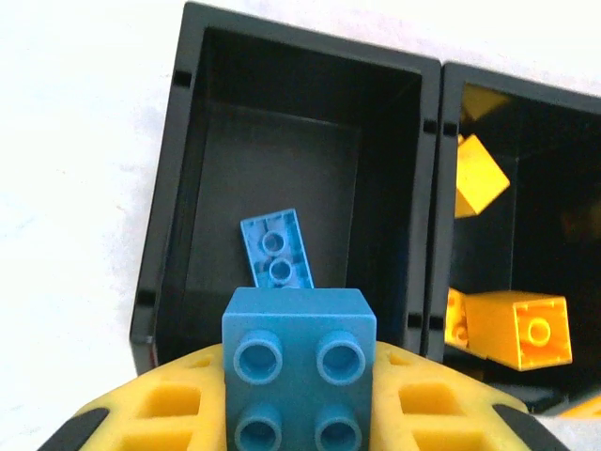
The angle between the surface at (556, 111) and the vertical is 2 deg.
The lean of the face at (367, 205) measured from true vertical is 1 deg.
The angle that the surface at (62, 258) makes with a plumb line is 90 deg.
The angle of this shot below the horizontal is 77 deg.
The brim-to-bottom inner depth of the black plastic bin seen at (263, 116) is 8 cm.
